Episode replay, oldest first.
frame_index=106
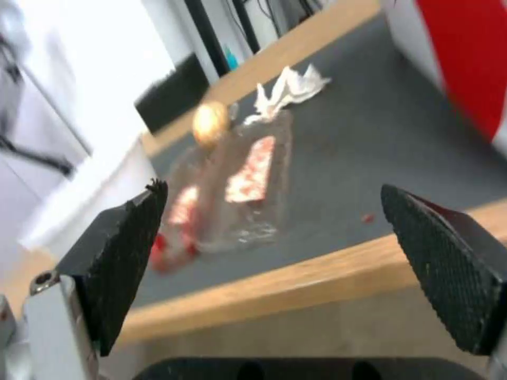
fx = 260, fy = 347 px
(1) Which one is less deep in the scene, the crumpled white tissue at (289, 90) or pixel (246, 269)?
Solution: pixel (246, 269)
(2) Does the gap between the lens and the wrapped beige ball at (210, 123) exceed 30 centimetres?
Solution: yes
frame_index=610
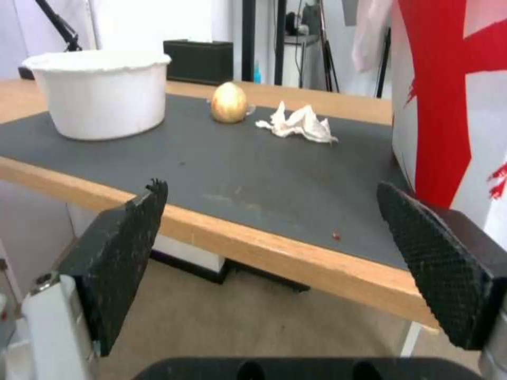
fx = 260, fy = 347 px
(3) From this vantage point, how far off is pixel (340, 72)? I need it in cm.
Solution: 279.9
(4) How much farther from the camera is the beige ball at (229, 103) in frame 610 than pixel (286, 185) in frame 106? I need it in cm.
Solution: 20.0
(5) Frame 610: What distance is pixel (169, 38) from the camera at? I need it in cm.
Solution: 96.8
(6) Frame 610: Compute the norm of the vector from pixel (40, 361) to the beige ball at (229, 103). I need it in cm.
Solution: 48.3
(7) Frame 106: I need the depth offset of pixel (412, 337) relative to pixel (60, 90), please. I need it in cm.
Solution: -79.8
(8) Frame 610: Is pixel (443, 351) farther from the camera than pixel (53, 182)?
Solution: yes
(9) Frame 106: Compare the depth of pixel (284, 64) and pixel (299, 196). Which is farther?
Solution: pixel (284, 64)
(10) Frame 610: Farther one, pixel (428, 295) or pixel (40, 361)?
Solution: pixel (428, 295)
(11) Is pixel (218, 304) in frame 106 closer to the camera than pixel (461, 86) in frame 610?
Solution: no
